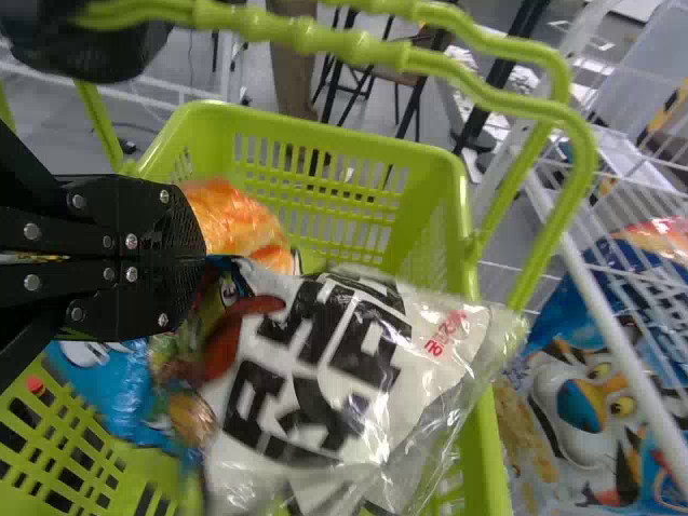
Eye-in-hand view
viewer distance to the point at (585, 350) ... 17.5 in
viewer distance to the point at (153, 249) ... 5.6 in
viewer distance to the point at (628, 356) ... 10.1 in
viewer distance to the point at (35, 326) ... 4.0 in
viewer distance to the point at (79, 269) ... 4.4 in
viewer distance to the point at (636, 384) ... 9.6 in
